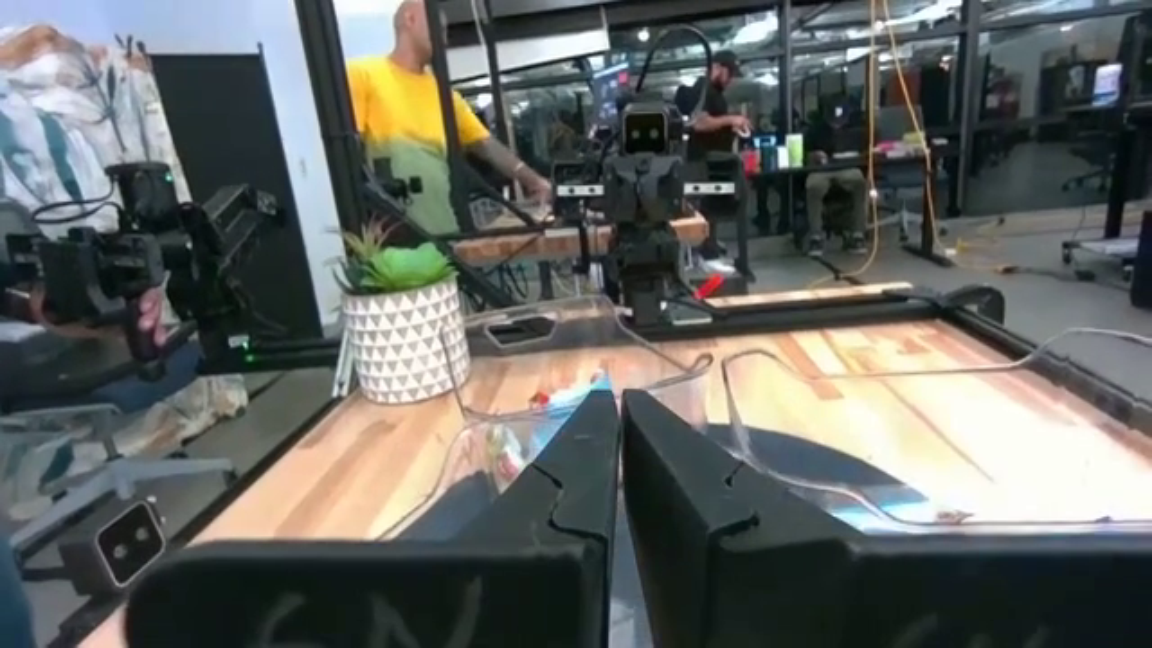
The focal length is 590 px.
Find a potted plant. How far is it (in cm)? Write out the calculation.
Location: (398, 279)
Edge pixels: (345, 319), (458, 300)
Span in the image = sqrt((458 - 345)**2 + (319 - 300)**2) = 115 px
Physical span ~ 12.4 cm
Depth = focal length * physical span / span in the image = 590 * 12.4 / 115 = 63.6 cm
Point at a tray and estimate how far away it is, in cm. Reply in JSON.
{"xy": [926, 447], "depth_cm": 45.5}
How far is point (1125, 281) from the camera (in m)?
3.247
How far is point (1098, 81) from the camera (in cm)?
358.8
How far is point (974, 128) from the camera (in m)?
4.371
